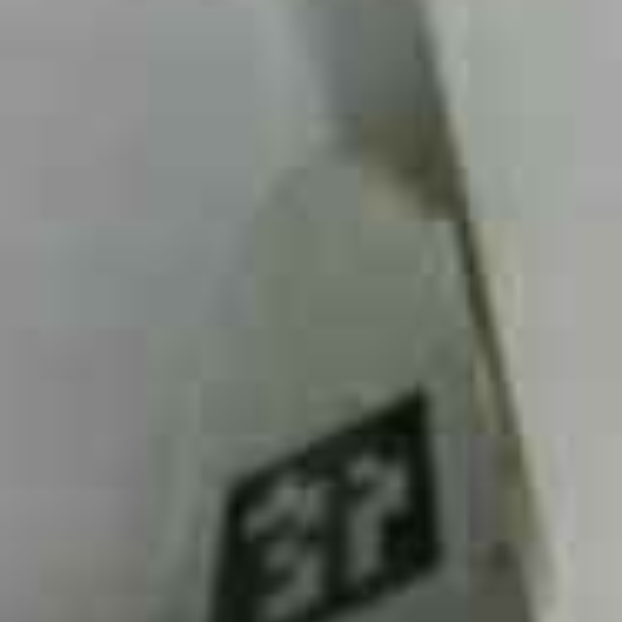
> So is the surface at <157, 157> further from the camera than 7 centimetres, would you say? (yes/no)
Yes.
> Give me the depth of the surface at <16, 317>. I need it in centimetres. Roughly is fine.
About 15 centimetres.
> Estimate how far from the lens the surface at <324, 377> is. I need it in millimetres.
About 108 millimetres.
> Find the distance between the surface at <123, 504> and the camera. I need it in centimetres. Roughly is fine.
About 16 centimetres.
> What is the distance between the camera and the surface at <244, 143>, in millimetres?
About 147 millimetres.
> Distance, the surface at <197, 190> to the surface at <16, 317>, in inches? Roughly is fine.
About 1 inch.
